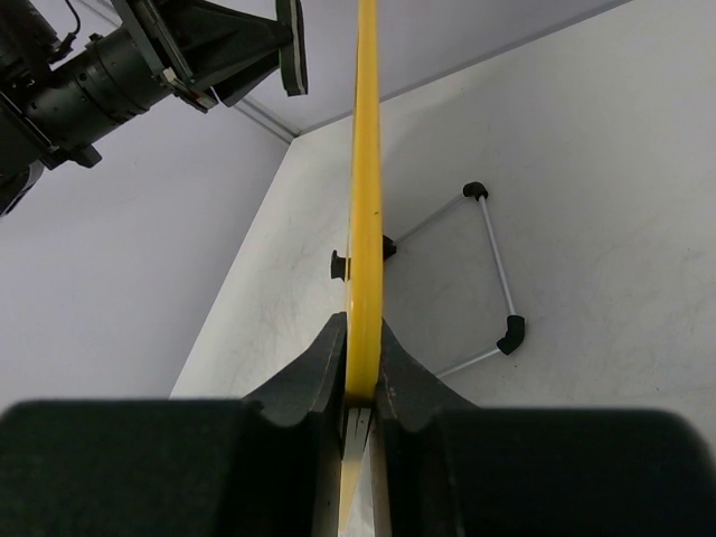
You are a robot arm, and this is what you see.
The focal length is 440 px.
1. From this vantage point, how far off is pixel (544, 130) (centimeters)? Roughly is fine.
~34 centimeters
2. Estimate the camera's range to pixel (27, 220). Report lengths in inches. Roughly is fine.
~27 inches
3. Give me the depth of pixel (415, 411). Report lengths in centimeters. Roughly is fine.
~8 centimeters
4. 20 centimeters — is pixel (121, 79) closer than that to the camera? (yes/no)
no
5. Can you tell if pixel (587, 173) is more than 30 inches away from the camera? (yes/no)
no
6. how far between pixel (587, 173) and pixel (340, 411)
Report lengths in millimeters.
~268 millimeters
